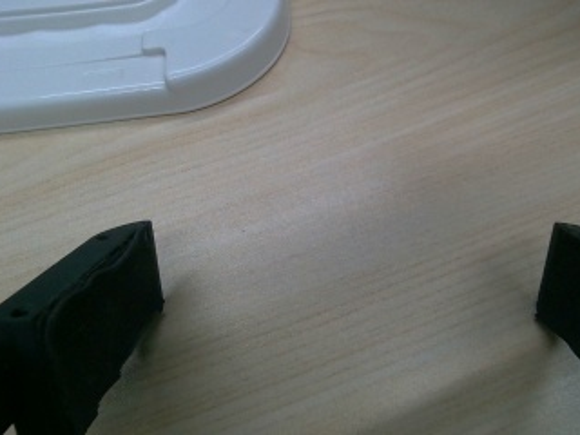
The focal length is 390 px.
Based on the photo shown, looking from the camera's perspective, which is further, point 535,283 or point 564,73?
point 564,73

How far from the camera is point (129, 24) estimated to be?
0.139m

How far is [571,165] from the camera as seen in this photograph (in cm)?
11.3

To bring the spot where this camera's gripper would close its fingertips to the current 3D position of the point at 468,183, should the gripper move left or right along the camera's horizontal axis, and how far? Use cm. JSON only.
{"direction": "right", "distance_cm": 3.6}

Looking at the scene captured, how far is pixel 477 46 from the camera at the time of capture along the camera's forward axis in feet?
0.444

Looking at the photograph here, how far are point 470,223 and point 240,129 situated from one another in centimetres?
7.5

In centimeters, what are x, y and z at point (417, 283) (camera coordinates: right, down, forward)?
(3.3, 1.7, 10.1)

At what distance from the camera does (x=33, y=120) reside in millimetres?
128

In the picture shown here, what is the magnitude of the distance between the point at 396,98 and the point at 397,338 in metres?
0.076

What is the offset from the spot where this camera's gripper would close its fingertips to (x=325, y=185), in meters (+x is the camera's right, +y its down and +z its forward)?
(-0.006, -0.017, 0.003)

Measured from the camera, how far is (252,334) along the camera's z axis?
0.324 feet

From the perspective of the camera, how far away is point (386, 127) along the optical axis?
0.123 meters

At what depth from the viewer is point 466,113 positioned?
0.404 ft

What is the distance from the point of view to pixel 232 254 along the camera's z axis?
108 mm

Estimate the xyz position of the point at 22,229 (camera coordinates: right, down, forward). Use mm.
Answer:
(-76, 3, 116)

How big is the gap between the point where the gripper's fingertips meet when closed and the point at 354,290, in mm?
16

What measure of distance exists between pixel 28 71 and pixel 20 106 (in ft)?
0.048

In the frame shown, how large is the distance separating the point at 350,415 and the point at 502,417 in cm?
3.5

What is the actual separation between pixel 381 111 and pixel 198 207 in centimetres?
6.5

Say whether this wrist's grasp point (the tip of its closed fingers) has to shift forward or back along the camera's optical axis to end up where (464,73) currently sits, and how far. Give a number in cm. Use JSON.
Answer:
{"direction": "forward", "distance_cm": 1.8}

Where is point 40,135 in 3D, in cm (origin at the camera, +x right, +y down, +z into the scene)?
(-8.0, -2.6, 13.1)

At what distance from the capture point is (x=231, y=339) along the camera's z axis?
3.88 inches

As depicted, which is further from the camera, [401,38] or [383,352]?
[401,38]

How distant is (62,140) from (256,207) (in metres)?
0.068

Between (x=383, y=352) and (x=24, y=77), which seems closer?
(x=383, y=352)
